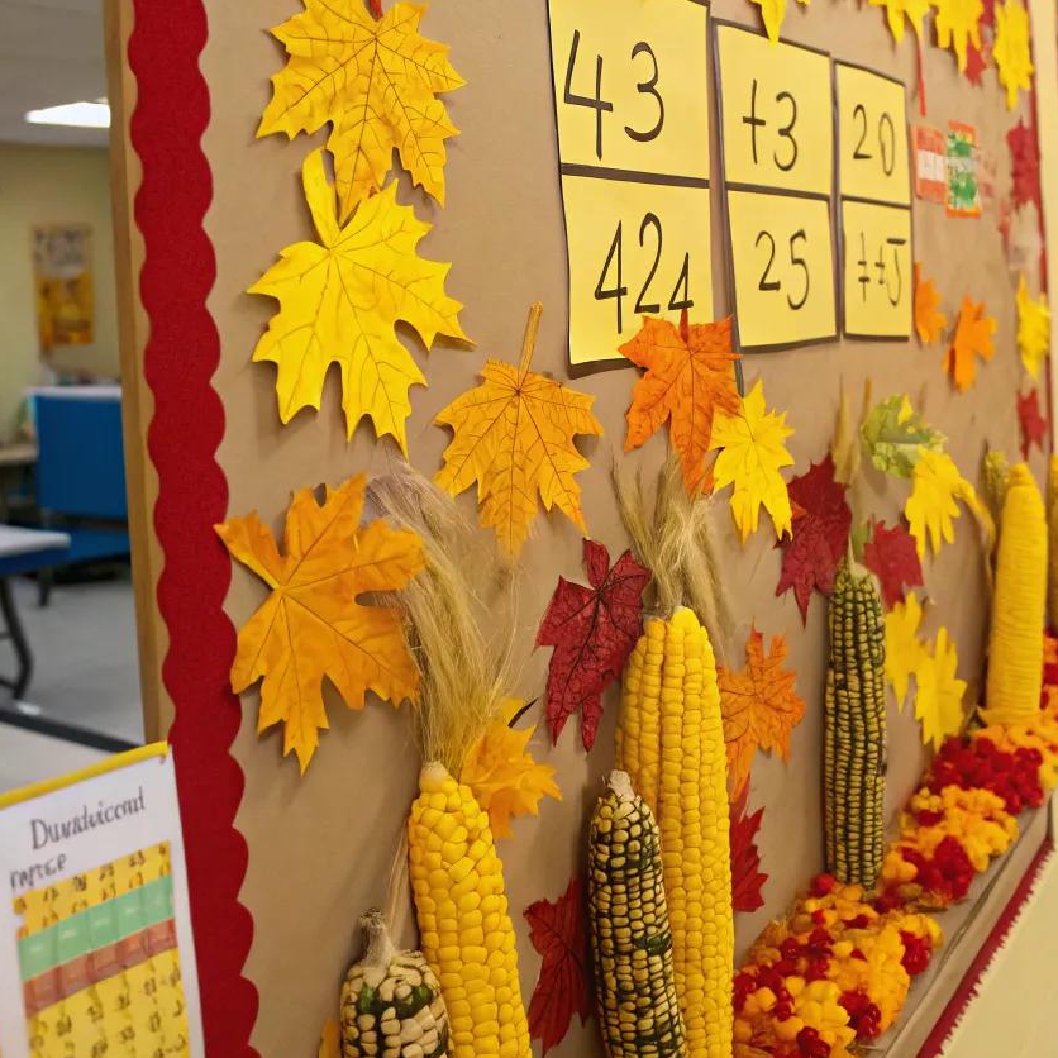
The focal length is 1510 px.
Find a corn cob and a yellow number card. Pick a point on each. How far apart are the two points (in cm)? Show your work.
Corn cob: at (686, 827), depth: about 73.2 cm
Yellow number card: at (777, 187), depth: about 90.4 cm
Offset across the image: about 33.6 cm
Depth offset = 90.4 - 73.2 = 17.2 cm
Straight-line distance = sqrt(offset across the image^2 + depth offset^2) = sqrt(33.6^2 + 17.2^2) = 37.7 cm
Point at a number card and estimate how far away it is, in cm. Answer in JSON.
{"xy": [632, 152], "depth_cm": 76.2}
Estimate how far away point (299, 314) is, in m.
0.577
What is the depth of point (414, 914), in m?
0.625
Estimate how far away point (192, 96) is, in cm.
54.4
